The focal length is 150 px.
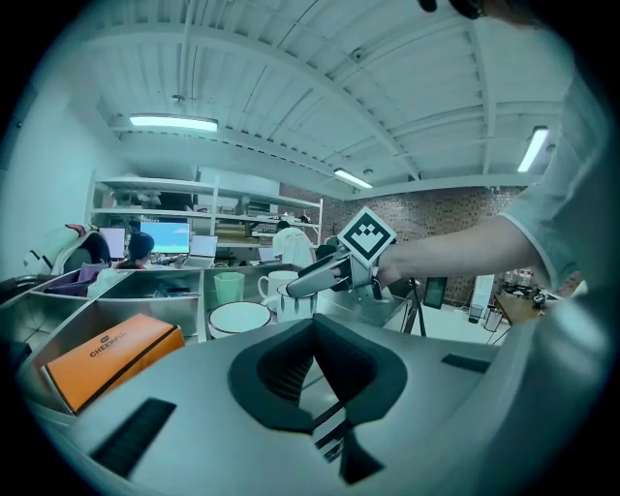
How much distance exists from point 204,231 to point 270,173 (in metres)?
1.99

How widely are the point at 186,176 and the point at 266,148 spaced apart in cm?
207.9

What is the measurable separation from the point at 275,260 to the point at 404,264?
2.07 metres

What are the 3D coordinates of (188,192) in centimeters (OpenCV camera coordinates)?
(-196.4, -88.8, 185.8)

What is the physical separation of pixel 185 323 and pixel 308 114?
240.8 centimetres

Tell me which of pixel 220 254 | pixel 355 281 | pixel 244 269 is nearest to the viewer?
pixel 355 281

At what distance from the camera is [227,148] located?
2198 millimetres

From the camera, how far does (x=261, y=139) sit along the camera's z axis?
2.12m

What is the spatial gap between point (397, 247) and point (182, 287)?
0.56 meters

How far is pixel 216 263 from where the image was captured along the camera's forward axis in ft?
6.35

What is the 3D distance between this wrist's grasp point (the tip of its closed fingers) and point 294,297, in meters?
0.14

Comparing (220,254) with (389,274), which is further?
(220,254)

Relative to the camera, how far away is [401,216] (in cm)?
315.6

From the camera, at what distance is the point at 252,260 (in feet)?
8.09

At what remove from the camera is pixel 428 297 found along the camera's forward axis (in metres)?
2.33

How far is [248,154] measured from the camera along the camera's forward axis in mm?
2457

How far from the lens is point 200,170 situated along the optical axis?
341.0 centimetres

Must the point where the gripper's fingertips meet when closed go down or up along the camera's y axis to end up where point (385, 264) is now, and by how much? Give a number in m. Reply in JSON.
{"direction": "up", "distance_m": 0.025}

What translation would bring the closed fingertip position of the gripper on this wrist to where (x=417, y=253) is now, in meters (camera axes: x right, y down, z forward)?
(0.162, -0.044, 0.095)

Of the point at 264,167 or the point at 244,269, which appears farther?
the point at 264,167

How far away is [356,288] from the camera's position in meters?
0.22

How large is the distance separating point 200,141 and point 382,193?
4.16 meters

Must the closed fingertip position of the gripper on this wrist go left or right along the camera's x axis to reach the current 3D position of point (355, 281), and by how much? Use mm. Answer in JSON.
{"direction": "right", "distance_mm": 59}

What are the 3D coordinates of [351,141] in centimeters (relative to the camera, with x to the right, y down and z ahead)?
(68.3, -181.1, 213.9)

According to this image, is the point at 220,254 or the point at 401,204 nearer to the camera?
the point at 220,254

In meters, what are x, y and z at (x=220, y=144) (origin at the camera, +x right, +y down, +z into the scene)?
(-1.662, -1.888, 2.102)

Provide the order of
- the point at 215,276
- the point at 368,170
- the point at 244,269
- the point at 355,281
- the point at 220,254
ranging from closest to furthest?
1. the point at 355,281
2. the point at 215,276
3. the point at 244,269
4. the point at 220,254
5. the point at 368,170
